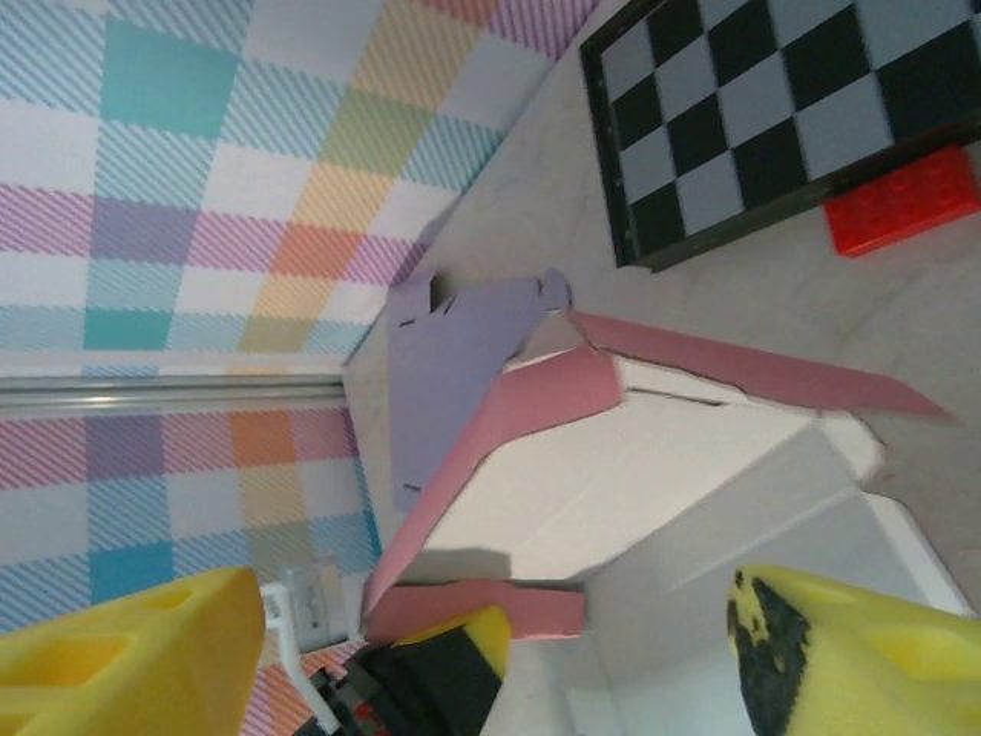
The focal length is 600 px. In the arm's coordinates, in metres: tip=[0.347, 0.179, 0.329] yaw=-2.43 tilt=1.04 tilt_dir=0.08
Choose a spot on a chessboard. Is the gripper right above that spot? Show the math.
Chessboard: pixel (741, 111)
Where the gripper would land: right of the image
Offset right in the image: about -0.111 m
Offset up in the image: about 0.205 m
Image right, in the arm's axes = (cos(yaw), sin(yaw)) = (cos(-2.43), sin(-2.43)) = (-0.757, -0.653)
Image up, in the arm's axes = (-sin(yaw), cos(yaw)) = (0.653, -0.757)
Move = offset right * image right + offset up * image up = -0.111 * (-0.757, -0.653) + 0.205 * (0.653, -0.757) = (0.218, -0.083) m
New position = tip + move = (0.347, 0.179) + (0.218, -0.083) = (0.565, 0.096) m
Distance to move = sqrt(0.218^2 + (-0.083)^2) = 0.233 m
Lined up (within 0.02 m)? 0.233 >= 0.02, so no
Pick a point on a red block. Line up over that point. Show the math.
Red block: pixel (931, 192)
Where the gripper would land: right of the image
Offset right in the image: about -0.027 m
Offset up in the image: about 0.134 m
Image right, in the arm's axes = (cos(yaw), sin(yaw)) = (cos(-2.43), sin(-2.43)) = (-0.757, -0.653)
Image up, in the arm's axes = (-sin(yaw), cos(yaw)) = (0.653, -0.757)
Move = offset right * image right + offset up * image up = -0.027 * (-0.757, -0.653) + 0.134 * (0.653, -0.757) = (0.108, -0.084) m
New position = tip + move = (0.347, 0.179) + (0.108, -0.084) = (0.455, 0.095) m
Distance to move = sqrt(0.108^2 + (-0.084)^2) = 0.137 m
Lined up to begin with (within 0.02 m)? 0.137 >= 0.02, so no
